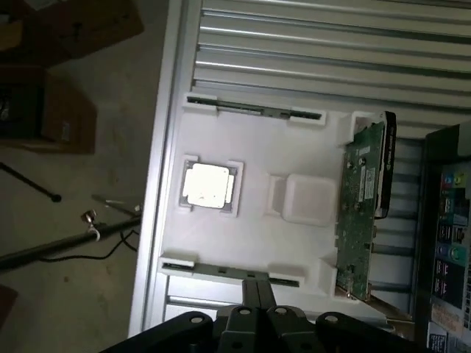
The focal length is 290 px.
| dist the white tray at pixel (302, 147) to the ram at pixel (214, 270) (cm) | 15.5 |
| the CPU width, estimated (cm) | 5.5 |
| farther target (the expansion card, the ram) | ram |
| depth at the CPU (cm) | 29.2 |
